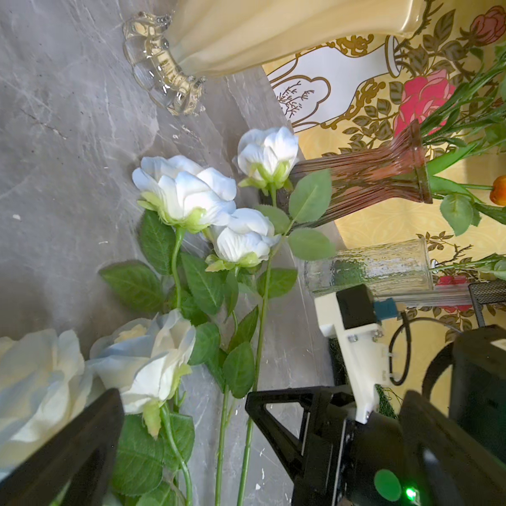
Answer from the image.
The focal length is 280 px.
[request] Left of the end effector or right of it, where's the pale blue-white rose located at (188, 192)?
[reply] left
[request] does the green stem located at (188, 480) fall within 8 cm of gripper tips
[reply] No
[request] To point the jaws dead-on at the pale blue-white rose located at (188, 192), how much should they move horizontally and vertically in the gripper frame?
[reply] Left 5.5 cm, up 2.1 cm
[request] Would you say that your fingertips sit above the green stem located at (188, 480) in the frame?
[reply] Yes
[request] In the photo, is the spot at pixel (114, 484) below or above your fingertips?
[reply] Below
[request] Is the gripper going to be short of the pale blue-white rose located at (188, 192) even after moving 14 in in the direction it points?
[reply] No
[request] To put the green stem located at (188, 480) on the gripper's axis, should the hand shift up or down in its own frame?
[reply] Down
